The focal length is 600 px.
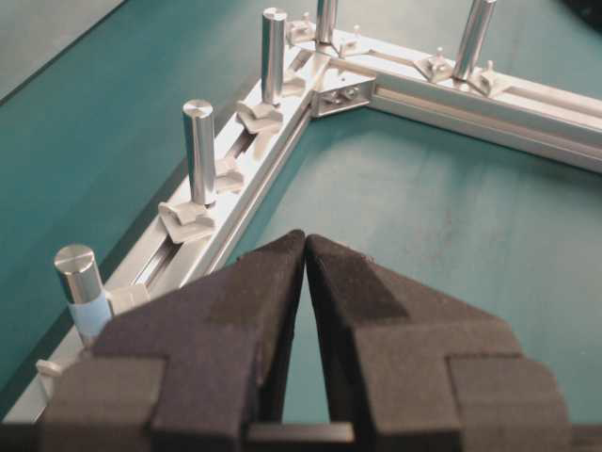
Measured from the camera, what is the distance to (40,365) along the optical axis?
7.99 inches

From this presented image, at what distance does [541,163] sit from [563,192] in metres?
0.024

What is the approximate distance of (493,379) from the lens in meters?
0.070

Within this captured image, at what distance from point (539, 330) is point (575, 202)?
93mm

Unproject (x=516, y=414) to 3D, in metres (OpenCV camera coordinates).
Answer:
(0.025, 0.021, 0.066)

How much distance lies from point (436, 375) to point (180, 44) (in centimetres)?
37.2

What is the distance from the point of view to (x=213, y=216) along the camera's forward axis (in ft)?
0.849

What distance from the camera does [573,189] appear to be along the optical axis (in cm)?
33.4

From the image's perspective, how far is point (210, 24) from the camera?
42.4 centimetres

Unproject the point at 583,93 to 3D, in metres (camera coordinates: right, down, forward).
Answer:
(0.195, -0.086, 0.397)

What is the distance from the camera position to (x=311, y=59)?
36.3 cm

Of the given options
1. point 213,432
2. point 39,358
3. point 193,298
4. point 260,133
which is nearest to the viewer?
point 213,432

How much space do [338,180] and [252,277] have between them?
0.226 m

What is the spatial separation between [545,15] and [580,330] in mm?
295

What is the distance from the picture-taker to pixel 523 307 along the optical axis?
27.7 cm

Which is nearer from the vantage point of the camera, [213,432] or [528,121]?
[213,432]

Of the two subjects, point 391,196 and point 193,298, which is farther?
point 391,196

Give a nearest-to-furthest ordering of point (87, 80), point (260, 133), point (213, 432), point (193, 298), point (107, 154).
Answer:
1. point (213, 432)
2. point (193, 298)
3. point (260, 133)
4. point (107, 154)
5. point (87, 80)

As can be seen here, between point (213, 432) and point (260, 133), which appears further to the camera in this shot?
point (260, 133)

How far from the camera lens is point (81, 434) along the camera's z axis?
66mm

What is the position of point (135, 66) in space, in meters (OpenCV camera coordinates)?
(-0.099, -0.100, 0.385)

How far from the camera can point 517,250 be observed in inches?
11.83
